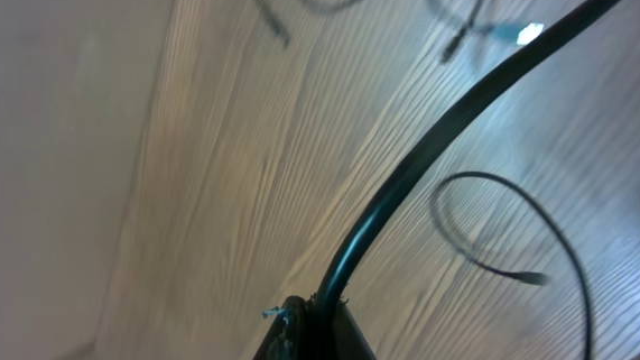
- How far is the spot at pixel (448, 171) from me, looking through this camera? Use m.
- approx. 0.409 metres
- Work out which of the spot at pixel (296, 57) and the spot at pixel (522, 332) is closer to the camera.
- the spot at pixel (522, 332)
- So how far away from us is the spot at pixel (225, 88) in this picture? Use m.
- approx. 0.546 metres
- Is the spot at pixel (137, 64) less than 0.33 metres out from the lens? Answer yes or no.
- no
